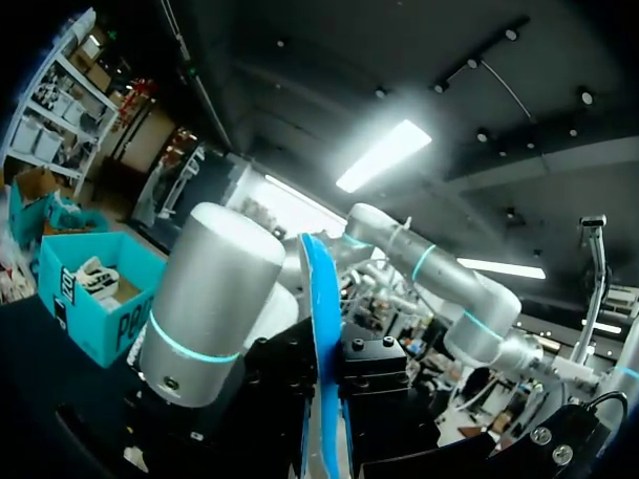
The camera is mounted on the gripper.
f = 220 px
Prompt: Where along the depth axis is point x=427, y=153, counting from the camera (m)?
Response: 2.278 metres.

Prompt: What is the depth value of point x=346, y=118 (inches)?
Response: The depth is 99.4 inches.

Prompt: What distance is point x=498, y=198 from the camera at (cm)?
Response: 212.3 centimetres, roughly.

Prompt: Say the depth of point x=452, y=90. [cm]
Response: It's roughly 137.0 centimetres from the lens.

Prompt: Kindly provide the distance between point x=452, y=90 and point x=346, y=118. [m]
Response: About 1.438 metres, straight-line.

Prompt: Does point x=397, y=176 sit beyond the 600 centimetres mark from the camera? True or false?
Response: False.

